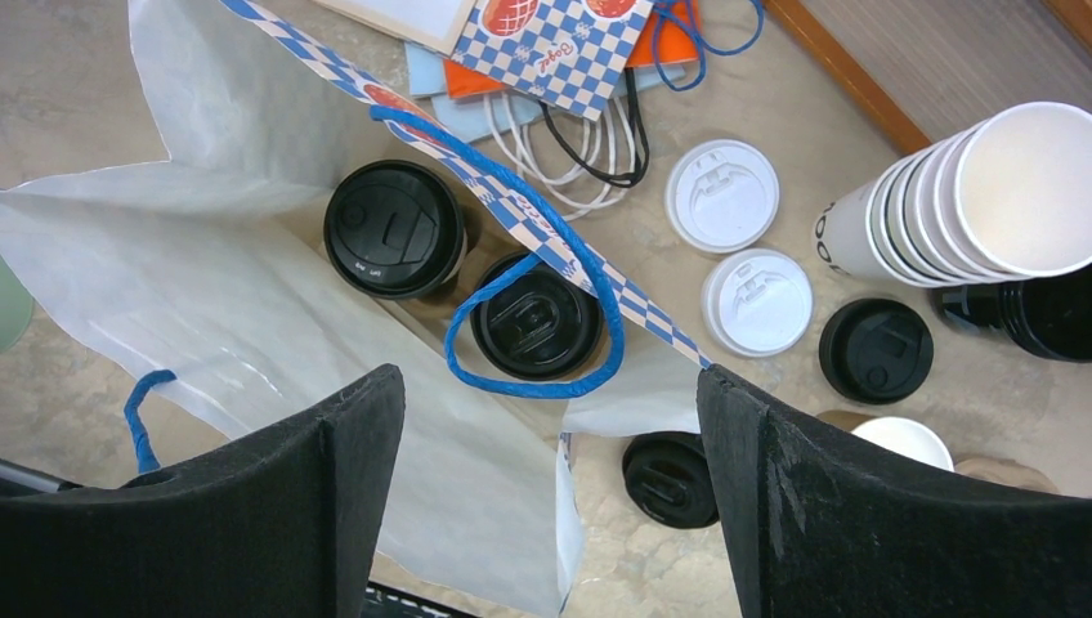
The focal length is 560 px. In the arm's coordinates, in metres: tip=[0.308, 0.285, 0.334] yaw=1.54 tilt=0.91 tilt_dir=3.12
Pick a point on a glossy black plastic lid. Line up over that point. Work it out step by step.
Glossy black plastic lid: at (536, 325)
Spot straight below the gripper: (558, 345)
Offset right in the picture ≈ -0.014 m
Offset up in the picture ≈ 0.014 m
Picture right, in the arm's axes = (cos(yaw), sin(yaw)) = (cos(1.54), sin(1.54)) = (0.031, 1.000)
Picture up, in the arm's axes = (-sin(yaw), cos(yaw)) = (-1.000, 0.031)
Move = offset right * picture right + offset up * picture up = -0.014 * (0.031, 1.000) + 0.014 * (-1.000, 0.031) = (-0.014, -0.014) m
Goal = tip + move = (0.308, 0.285) + (-0.014, -0.014) = (0.294, 0.271) m
Length of the move = sqrt((-0.014)^2 + (-0.014)^2) = 0.01980 m
Lined up to begin with (within 0.02 m)? 0.01980 < 0.02, so yes
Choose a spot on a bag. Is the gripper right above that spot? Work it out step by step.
Bag: at (157, 250)
Spot straight below the gripper: (558, 345)
Offset right in the picture ≈ -0.196 m
Offset up in the picture ≈ 0.050 m
Picture right, in the arm's axes = (cos(yaw), sin(yaw)) = (cos(1.54), sin(1.54)) = (0.031, 1.000)
Picture up, in the arm's axes = (-sin(yaw), cos(yaw)) = (-1.000, 0.031)
Move = offset right * picture right + offset up * picture up = -0.196 * (0.031, 1.000) + 0.050 * (-1.000, 0.031) = (-0.056, -0.194) m
Goal = tip + move = (0.308, 0.285) + (-0.056, -0.194) = (0.252, 0.091) m
Length of the move = sqrt((-0.056)^2 + (-0.194)^2) = 0.202 m
Lined up (within 0.02 m)? 0.202 >= 0.02, so no
